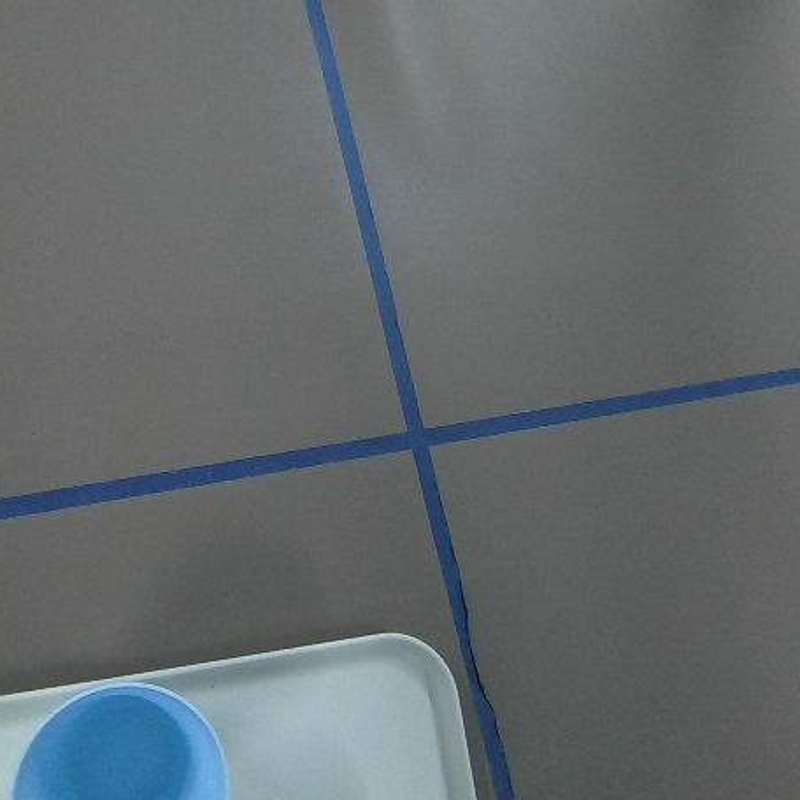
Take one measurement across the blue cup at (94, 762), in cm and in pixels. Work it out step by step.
Physical size ≈ 8.3 cm
Endpoints: (21, 762), (225, 762)
Size in the image = 225 − 21 = 204 px
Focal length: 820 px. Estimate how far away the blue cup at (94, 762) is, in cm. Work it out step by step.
Depth = focal length × physical size ÷ size in the image = 820 × 8.3 ÷ 204 = 33.4 cm
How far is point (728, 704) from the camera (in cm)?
45.0
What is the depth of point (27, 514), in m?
0.387
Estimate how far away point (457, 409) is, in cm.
45.6
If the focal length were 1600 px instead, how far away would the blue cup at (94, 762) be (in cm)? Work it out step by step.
Depth = focal length × physical size ÷ size in the image = 1600 × 8.3 ÷ 204 = 65.1 cm
